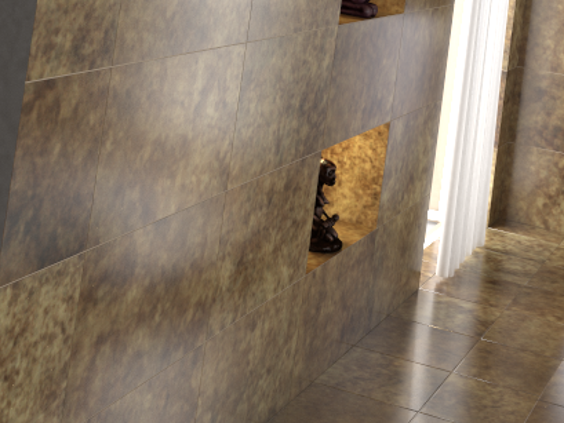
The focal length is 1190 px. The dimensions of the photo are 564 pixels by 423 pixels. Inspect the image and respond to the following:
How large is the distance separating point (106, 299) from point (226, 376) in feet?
2.39

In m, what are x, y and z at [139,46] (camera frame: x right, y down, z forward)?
(-0.29, -0.33, 2.49)

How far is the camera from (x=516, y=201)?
5803 mm

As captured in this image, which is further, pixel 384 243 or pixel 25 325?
pixel 384 243

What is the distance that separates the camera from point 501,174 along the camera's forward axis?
18.8 ft

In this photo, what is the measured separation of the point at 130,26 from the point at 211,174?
1.92 ft

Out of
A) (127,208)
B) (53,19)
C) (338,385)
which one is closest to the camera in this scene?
(53,19)

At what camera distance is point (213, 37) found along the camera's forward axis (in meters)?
2.77

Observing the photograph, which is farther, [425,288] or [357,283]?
[425,288]

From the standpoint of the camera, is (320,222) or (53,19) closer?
(53,19)

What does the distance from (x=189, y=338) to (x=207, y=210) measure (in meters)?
0.29

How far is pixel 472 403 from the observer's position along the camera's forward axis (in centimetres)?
387

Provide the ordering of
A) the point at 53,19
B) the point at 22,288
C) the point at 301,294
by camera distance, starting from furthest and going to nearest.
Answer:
the point at 301,294 > the point at 22,288 > the point at 53,19

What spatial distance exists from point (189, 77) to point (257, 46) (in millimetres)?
329

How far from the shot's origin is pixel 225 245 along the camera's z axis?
310 cm

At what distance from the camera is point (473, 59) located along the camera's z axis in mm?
4687

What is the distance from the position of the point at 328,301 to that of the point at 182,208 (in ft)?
3.71

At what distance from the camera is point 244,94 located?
3.00 m

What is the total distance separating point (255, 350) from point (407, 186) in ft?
3.84

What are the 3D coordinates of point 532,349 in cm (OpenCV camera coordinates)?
(85, 45, 432)

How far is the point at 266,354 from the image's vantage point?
3508mm

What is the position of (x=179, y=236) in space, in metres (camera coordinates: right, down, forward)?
(-0.23, 0.05, 2.86)

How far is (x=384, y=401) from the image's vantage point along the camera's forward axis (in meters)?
3.82
